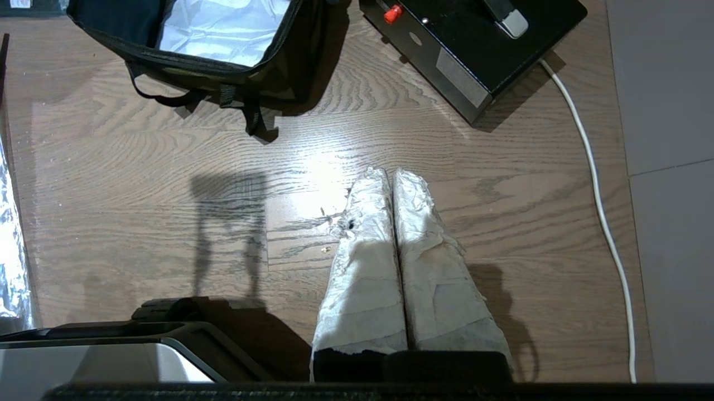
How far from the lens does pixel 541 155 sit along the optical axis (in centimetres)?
59.0

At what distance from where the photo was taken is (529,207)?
585 mm

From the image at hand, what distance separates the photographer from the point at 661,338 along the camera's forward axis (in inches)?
21.36

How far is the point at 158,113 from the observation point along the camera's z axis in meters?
0.640

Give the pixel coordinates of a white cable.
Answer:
(597, 195)

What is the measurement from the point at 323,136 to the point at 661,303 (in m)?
0.591

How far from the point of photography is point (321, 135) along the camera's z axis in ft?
2.030

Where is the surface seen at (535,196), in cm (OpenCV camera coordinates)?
(29.0, -0.8, 58.6)

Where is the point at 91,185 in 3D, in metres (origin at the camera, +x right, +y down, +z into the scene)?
(-0.480, -0.029, 0.638)

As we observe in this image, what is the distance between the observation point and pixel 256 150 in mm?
623

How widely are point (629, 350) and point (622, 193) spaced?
252 mm

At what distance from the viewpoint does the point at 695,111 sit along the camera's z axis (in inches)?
18.17

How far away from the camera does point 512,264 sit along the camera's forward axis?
58.1cm

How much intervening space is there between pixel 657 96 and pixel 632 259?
0.254 metres

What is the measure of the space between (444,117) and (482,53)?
0.153 meters
